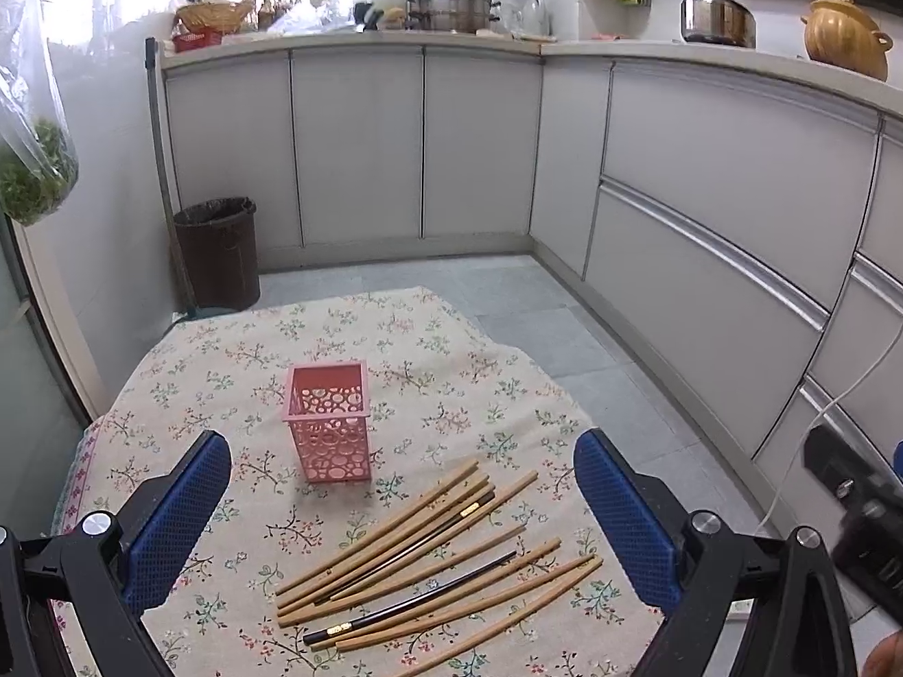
Q1. Should a person facing the camera turn right to look at the floral cloth seen at [241, 658]?
A. no B. yes
A1. B.

Q2. To find the floral cloth seen at [241, 658] in a copy of this photo flipped top-to-bottom, should you look on the right or left?
A. right B. left
A2. B.

